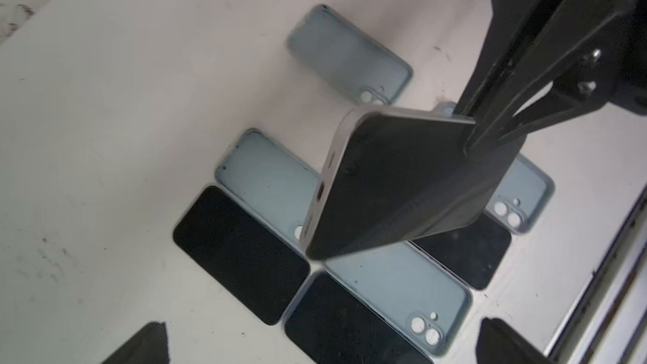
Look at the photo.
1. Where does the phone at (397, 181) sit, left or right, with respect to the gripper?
For the phone at (397, 181), it's right.
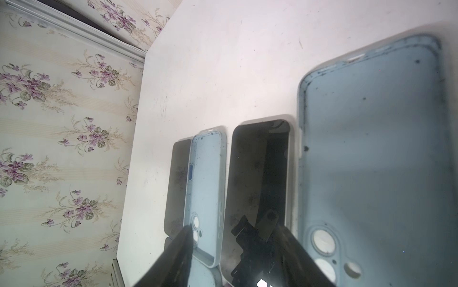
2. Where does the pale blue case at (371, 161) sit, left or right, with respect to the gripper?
For the pale blue case at (371, 161), it's right.
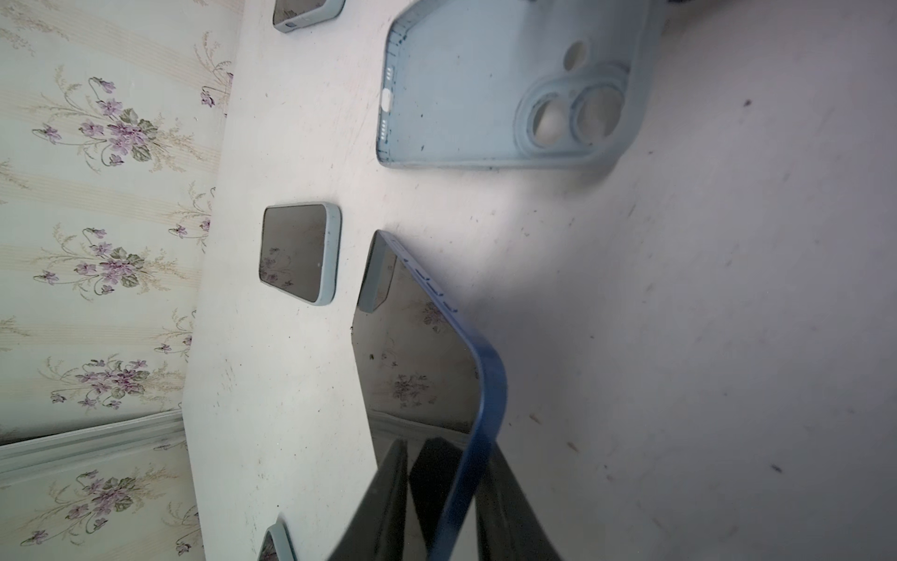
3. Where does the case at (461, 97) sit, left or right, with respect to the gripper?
For the case at (461, 97), it's right.
